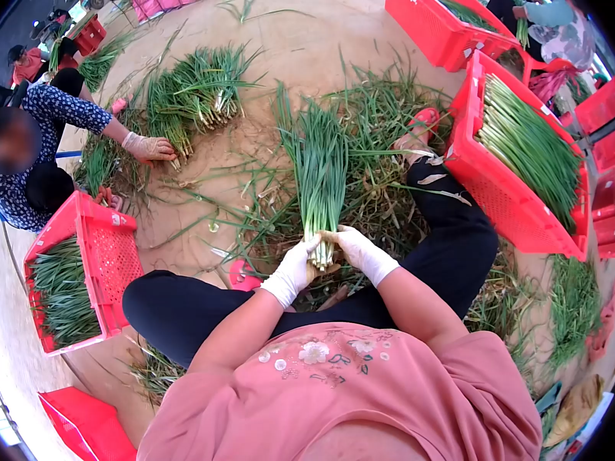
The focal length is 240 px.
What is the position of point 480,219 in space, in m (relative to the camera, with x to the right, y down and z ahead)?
(0.352, -0.022, 0.385)

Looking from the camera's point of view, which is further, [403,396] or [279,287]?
[279,287]

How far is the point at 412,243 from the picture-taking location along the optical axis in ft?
2.085

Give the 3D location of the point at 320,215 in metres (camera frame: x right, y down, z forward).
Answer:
(0.029, -0.034, 0.533)

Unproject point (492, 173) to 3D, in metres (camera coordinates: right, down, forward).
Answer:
(0.441, -0.132, 0.422)

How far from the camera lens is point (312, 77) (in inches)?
29.38

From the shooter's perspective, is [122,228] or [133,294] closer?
[133,294]

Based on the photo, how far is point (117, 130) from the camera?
54.3cm

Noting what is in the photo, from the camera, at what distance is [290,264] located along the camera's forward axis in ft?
1.425

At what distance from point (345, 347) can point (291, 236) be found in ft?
1.467

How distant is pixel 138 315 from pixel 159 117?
75.7 cm

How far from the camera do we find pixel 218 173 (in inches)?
28.39

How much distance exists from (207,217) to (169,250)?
0.601ft

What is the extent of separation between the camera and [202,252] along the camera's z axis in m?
0.692

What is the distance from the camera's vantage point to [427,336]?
30.5 cm

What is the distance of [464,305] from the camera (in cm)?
39.4

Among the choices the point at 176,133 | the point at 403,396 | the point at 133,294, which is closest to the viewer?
the point at 403,396

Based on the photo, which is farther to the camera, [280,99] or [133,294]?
[280,99]

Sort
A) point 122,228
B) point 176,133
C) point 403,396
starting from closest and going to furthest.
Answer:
point 403,396 → point 122,228 → point 176,133

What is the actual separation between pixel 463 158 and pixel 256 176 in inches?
23.05

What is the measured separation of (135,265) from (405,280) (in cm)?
80.4

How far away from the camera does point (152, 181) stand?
2.392 feet

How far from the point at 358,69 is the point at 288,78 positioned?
273 millimetres
